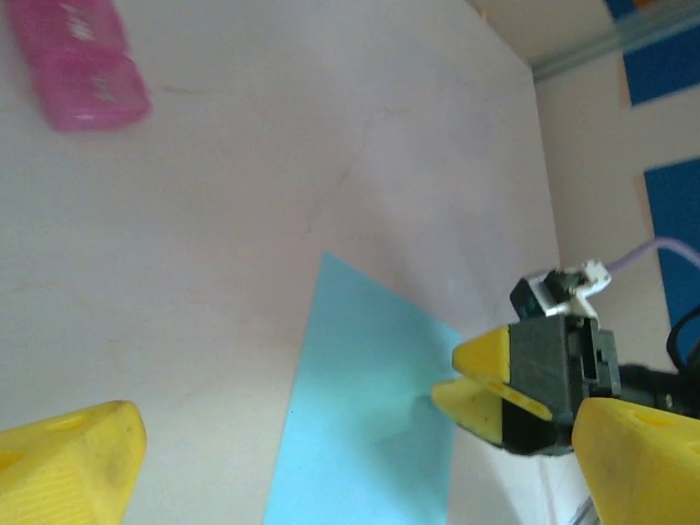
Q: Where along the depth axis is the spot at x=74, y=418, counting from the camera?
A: around 83 millimeters
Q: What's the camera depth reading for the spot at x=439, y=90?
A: around 475 millimeters
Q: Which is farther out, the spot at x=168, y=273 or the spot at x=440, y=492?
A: the spot at x=440, y=492
